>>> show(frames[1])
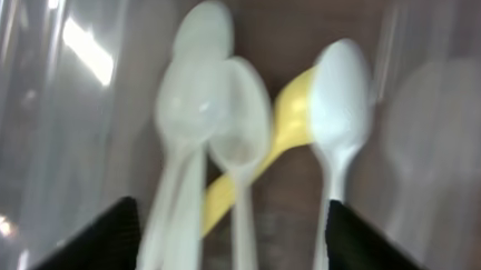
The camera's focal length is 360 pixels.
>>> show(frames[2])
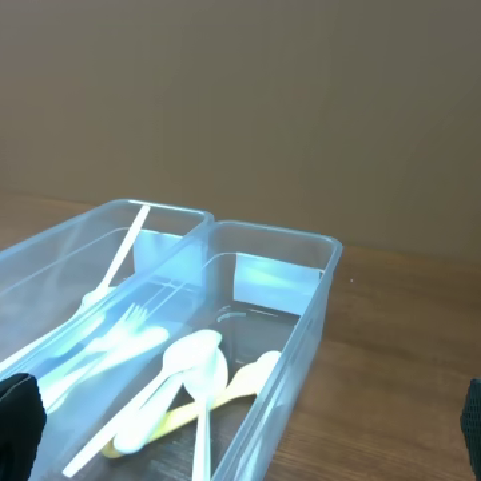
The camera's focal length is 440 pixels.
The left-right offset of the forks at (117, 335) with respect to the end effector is 0.130 m left.
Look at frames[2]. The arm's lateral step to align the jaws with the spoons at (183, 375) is 0.057 m left.
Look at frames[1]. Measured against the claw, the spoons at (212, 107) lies left.
